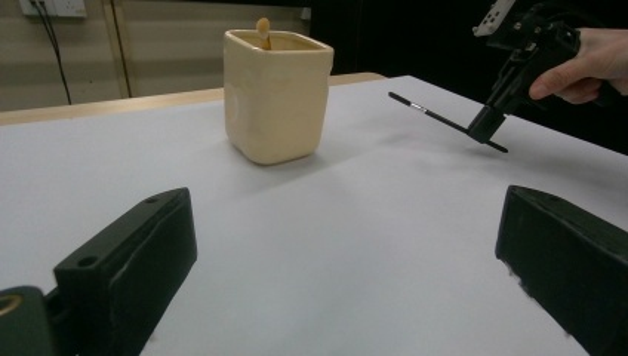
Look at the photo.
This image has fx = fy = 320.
- straight-line distance the surface at <227, 230> to the surface at <341, 66>: 1.435 meters
- which farther the surface at <468, 51> vs the surface at <421, 254>: the surface at <468, 51>
- camera-to-surface at <341, 66> distance: 1.537 meters
